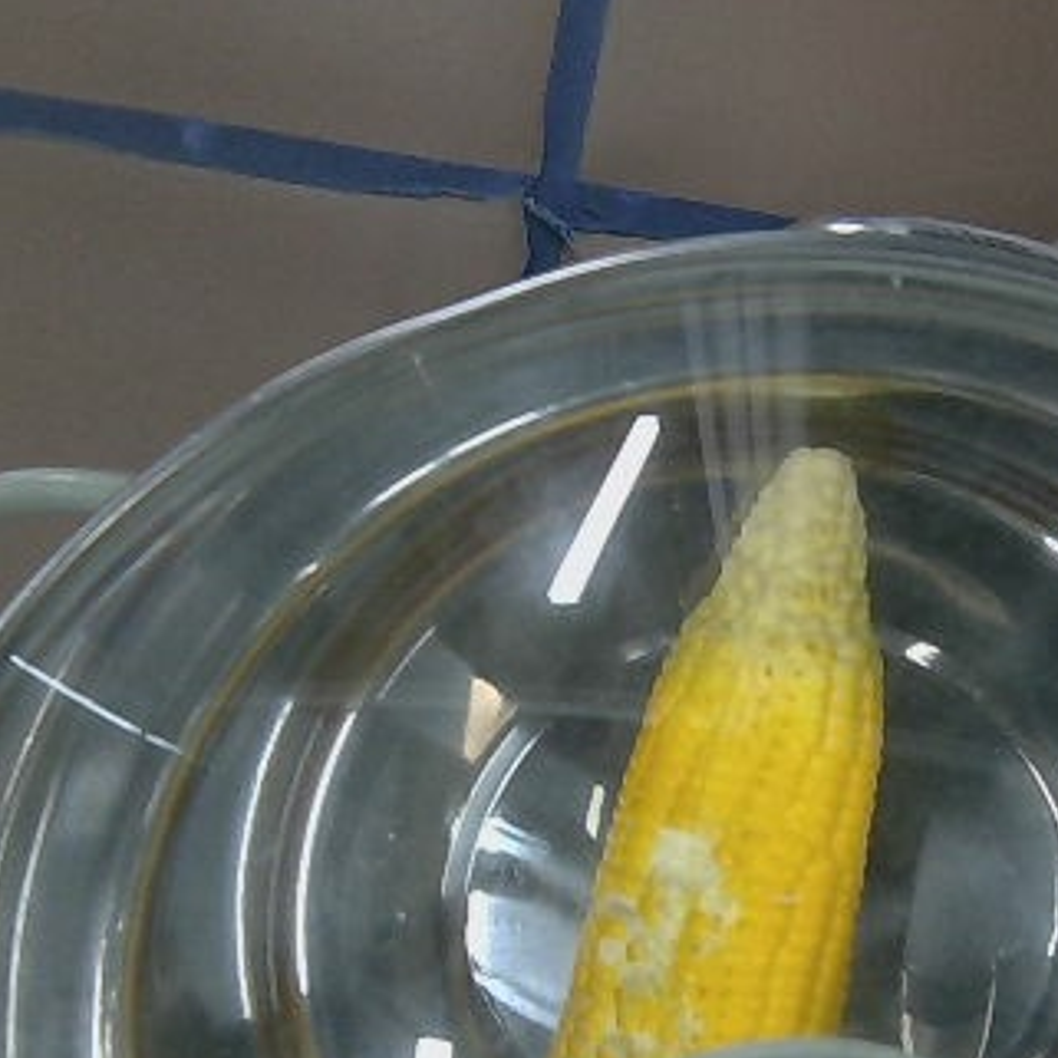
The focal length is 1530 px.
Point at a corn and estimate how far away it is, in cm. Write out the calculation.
Pixel: (726, 894)
Edge pixels: (620, 792), (863, 854)
Span in pixels = √((863 - 620)² + (854 - 792)²) = 251 px
Physical span ≈ 4.3 cm
Depth = focal length · physical span / span in pixels = 1530 · 4.3 / 251 = 26.2 cm
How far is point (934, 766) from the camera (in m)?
0.309
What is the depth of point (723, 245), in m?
0.203
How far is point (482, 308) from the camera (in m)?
0.192
